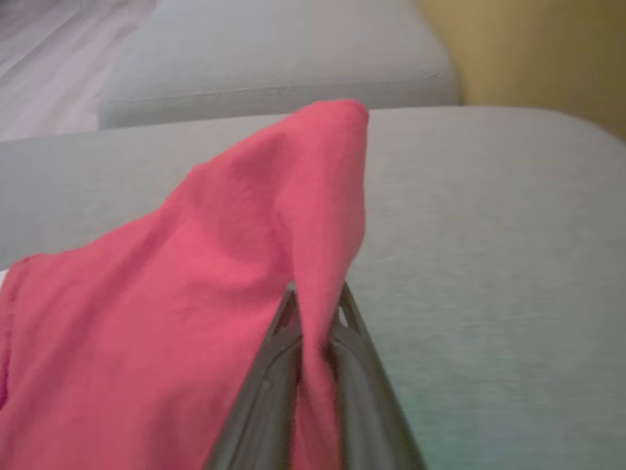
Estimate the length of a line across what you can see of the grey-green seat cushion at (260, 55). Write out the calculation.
Real size ≈ 49.6 cm
Edges: (115, 65), (440, 43)
Size in the image = sqrt((440 - 115)^2 + (65 - 43)^2) = 326 px
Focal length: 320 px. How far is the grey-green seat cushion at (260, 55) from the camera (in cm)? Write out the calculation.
Depth = focal length * real size / size in the image = 320 * 49.6 / 326 = 48.7 cm
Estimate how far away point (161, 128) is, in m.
0.32
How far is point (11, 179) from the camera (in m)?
0.27
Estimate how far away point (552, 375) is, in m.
0.16
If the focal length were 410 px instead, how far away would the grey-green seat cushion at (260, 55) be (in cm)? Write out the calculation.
Depth = focal length * real size / size in the image = 410 * 49.6 / 326 = 62.4 cm
